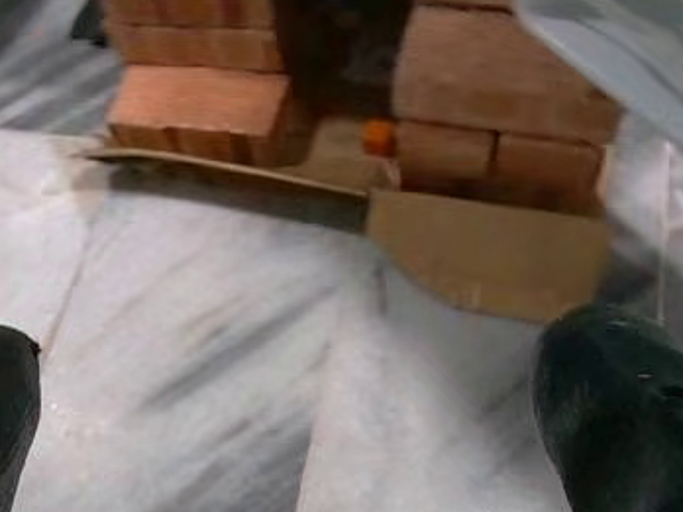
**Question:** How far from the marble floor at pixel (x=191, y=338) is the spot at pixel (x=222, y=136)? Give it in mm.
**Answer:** Around 218 millimeters.

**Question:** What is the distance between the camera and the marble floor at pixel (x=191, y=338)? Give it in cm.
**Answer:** Around 82.8 centimeters.

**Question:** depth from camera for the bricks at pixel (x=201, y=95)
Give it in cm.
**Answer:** Around 87.1 centimeters.

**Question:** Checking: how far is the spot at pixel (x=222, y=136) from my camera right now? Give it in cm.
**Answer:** Around 85.7 centimeters.

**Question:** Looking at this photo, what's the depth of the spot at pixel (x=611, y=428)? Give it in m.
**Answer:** Around 0.083 meters.

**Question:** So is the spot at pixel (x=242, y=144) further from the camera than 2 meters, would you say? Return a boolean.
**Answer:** False

